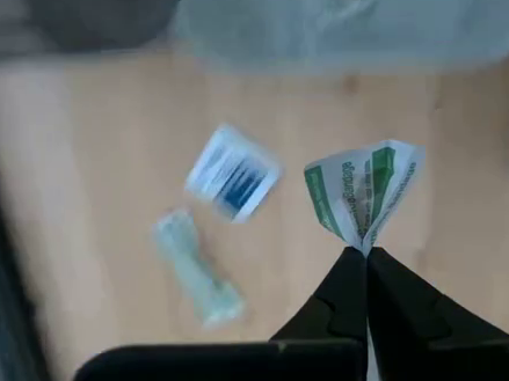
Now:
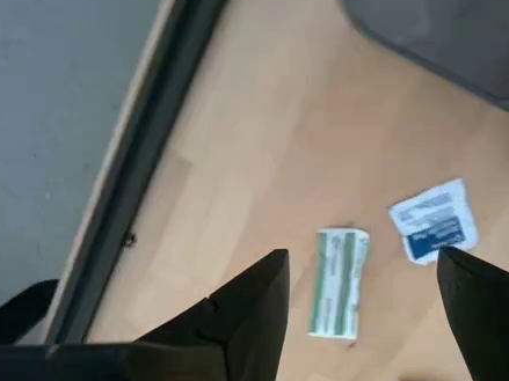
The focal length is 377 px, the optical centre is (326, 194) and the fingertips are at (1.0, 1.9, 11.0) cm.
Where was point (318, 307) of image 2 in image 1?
[194, 301]
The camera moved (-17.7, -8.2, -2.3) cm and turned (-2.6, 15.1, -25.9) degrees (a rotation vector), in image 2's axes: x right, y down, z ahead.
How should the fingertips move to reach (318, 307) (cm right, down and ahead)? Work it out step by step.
Same point in image 1: (194, 301)
Lens distortion: small
With the camera's turn undone = (194, 301) rotated by (2.6, -15.1, 25.9) degrees = (36, 196)
Disparity in x = 36 − 318 = -282 px
Pixels from centre = 36 − 326 = -290 px
Depth = (focal length × move right − pixels from centre × move ahead) / disparity = (377 × (-17.7) − (-290) × (-2.3)) / (-282) = (-6672.9 − 667) / (-282) = -7339.9 / (-282) = 26.0 cm
Right of the camera = (x − centre x) × depth / focal length = (318 − 326) × 26.0 / 377 = -0.6 cm
Down from the camera = (y − centre y) × depth / focal length = (307 − 194) × 26.0 / 377 = 7.8 cm
Offset = (right, down, depth) − fingertips = (-0.6, 7.8, 26.0) − (1.0, 1.9, 11.0) = (-1.6, 5.9, 15.0) cm
If I closed now, would that point be between the fingertips? no
